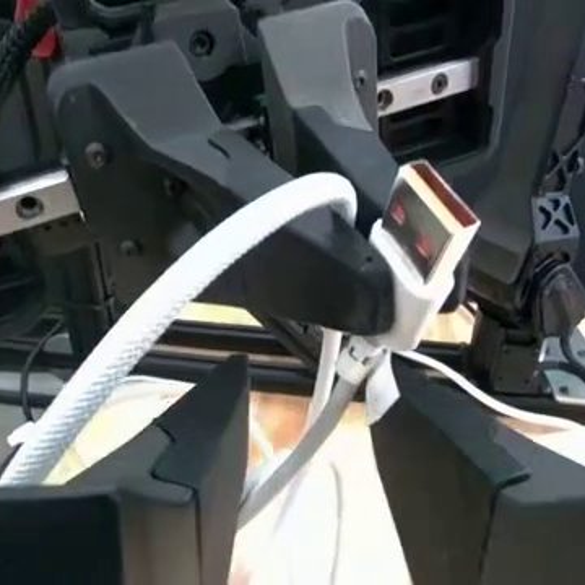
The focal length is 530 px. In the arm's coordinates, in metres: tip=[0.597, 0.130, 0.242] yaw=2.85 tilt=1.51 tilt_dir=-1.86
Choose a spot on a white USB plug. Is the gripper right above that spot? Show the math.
White USB plug: pixel (423, 233)
Spot straight below the gripper: (322, 377)
Gap right in the image ~ 0.011 m
Gap up in the image ~ -0.025 m (measured parallel to the ground, though from here the point appears above the landing spot)
Image right, in the arm's axes = (cos(yaw), sin(yaw)) = (cos(2.85), sin(2.85)) = (-0.958, 0.287)
Image up, in the arm's axes = (-sin(yaw), cos(yaw)) = (-0.287, -0.958)
Move = gap right * image right + gap up * image up = 0.011 * (-0.958, 0.287) + (-0.025) * (-0.287, -0.958) = (-0.003, 0.027) m
Target = tip + move = (0.597, 0.130) + (-0.003, 0.027) = (0.594, 0.157) m
Length of the move = sqrt((-0.003)**2 + 0.027**2) = 0.027 m
Lined up (within 0.02 m)? 0.027 >= 0.02, so no
